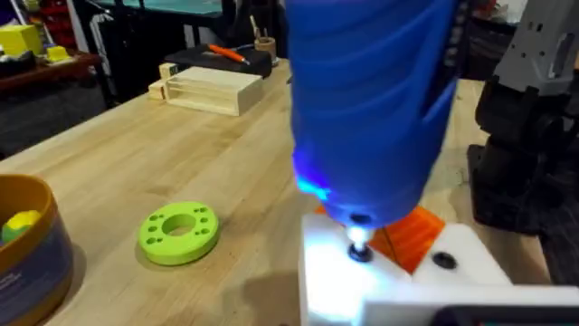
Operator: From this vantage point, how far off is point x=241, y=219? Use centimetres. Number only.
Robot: 41.6
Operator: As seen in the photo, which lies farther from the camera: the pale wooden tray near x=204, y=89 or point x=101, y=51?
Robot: point x=101, y=51
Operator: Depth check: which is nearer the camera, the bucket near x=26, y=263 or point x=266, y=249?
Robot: bucket near x=26, y=263
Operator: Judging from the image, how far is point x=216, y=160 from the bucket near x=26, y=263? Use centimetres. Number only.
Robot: 29.7
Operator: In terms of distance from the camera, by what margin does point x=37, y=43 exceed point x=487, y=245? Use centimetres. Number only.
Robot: 102.2
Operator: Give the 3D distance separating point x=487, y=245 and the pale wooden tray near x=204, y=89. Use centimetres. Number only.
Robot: 57.0
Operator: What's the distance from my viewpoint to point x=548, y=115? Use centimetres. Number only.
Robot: 36.9
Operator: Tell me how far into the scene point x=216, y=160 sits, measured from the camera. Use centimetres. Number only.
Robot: 53.1
